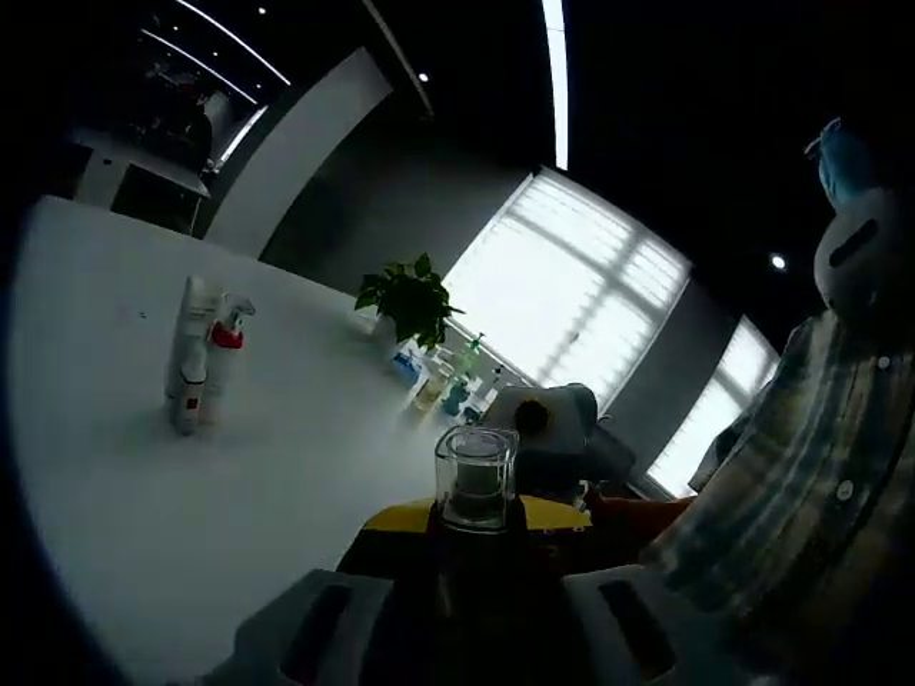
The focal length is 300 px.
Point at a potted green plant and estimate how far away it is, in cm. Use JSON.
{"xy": [408, 293], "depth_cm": 103.6}
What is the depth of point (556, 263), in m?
2.381
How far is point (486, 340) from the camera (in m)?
2.480
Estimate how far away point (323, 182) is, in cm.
278.0
